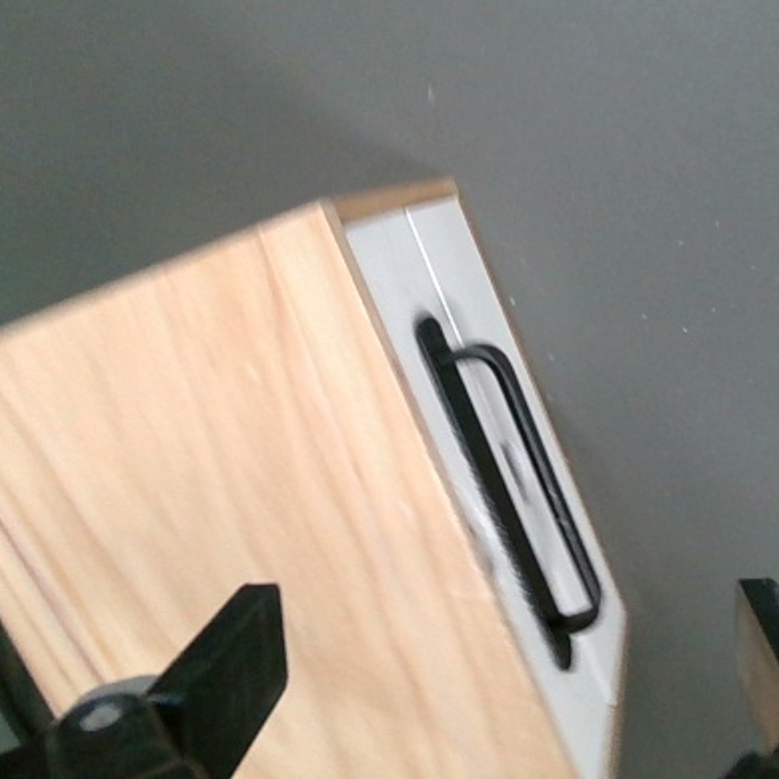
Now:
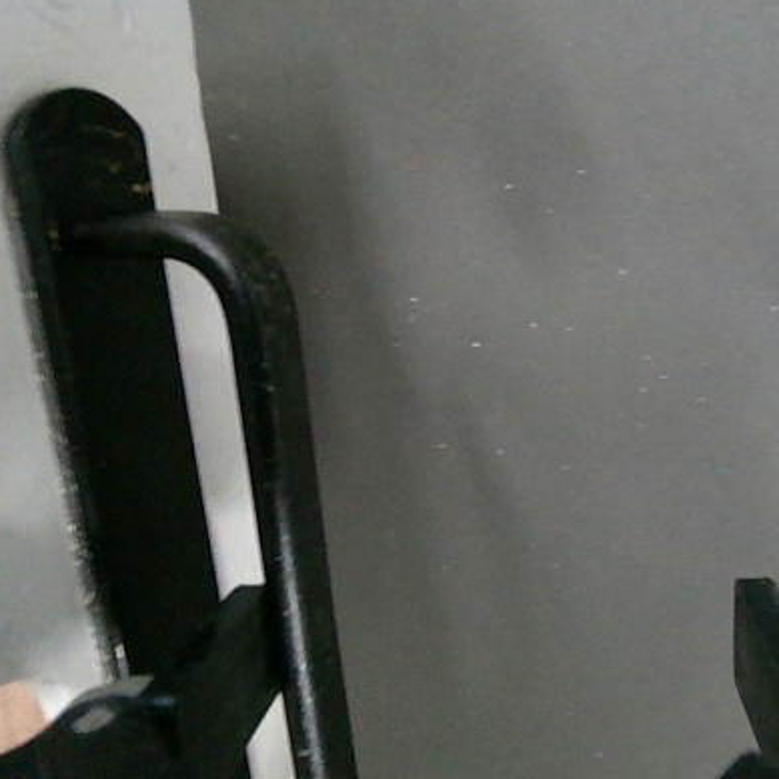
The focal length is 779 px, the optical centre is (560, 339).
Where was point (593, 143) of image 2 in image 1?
[719, 205]
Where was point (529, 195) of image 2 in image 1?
[692, 241]
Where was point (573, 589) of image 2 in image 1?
[772, 450]
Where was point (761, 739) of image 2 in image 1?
on the gripper
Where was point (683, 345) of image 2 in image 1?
out of view
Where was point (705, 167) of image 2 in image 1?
out of view
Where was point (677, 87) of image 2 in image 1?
[756, 165]
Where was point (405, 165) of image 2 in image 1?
[620, 245]
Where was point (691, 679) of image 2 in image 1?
out of view
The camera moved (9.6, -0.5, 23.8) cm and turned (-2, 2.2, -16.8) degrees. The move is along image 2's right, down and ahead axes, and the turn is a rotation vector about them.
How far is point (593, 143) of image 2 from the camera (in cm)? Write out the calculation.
Same point in image 1: (719, 205)
Lens distortion: small
With the camera's turn undone = (719, 205) rotated by (2, -2.2, 16.8) degrees = (725, 226)
Shift in x = 725 - 593 = 132 px
Pixels from centre = 725 - 560 = 165 px
Depth = (focal length * move right - pixels from centre * move ahead) / shift = (779 * 9.6 - 165 * 23.8) / 132 = (7478.4 - 3927) / 132 = 3551.4 / 132 = 26.9 cm
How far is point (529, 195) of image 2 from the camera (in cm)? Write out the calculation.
Same point in image 1: (692, 241)
Lens distortion: small
With the camera's turn undone = (692, 241) rotated by (2, -2.2, 16.8) degrees = (689, 252)
Shift in x = 689 - 529 = 160 px
Pixels from centre = 689 - 560 = 129 px
Depth = (focal length * move right - pixels from centre * move ahead) / shift = (779 * 9.6 - 129 * 23.8) / 160 = (7478.4 - 3070.2) / 160 = 4408.2 / 160 = 27.6 cm
